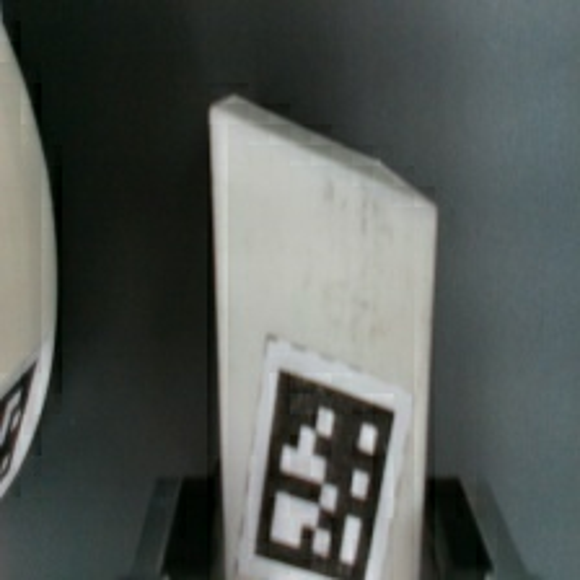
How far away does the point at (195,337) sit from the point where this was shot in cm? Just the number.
10.5
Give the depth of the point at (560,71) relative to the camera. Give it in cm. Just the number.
9.9
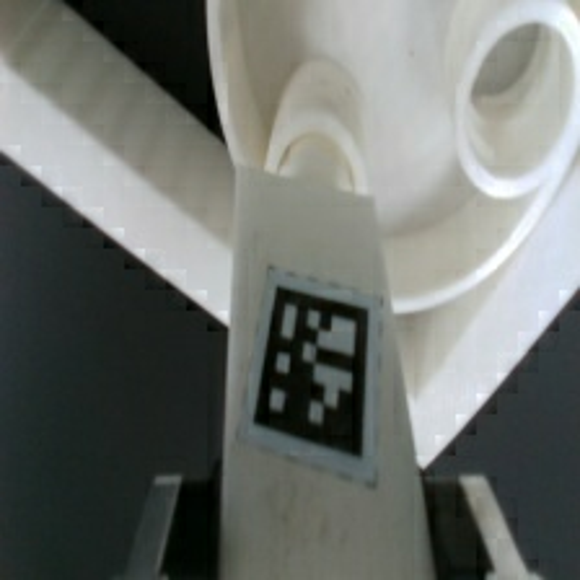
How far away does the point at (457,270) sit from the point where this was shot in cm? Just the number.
13.2
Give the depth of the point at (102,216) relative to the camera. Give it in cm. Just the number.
13.7
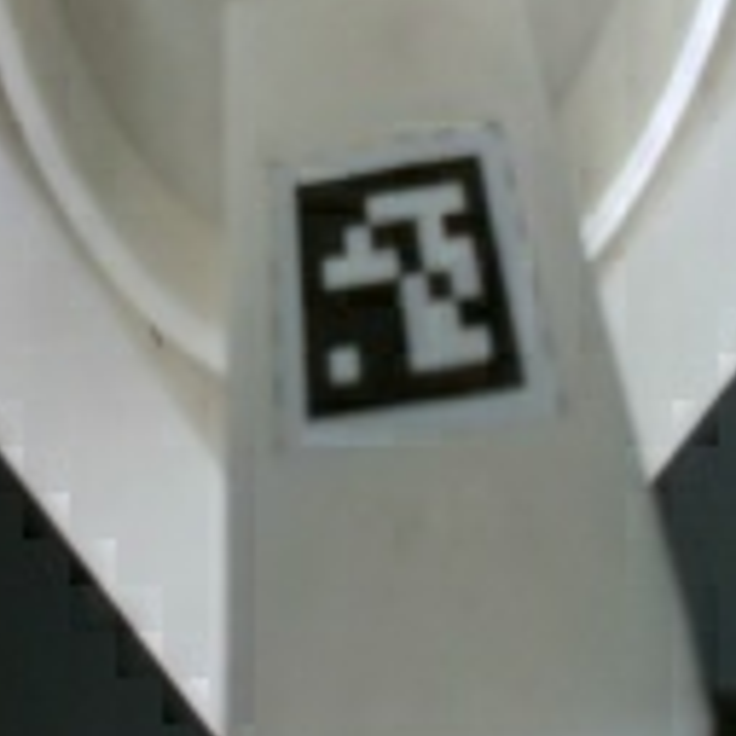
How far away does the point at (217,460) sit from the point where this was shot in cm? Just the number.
13.3
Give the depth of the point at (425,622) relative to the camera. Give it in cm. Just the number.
7.7
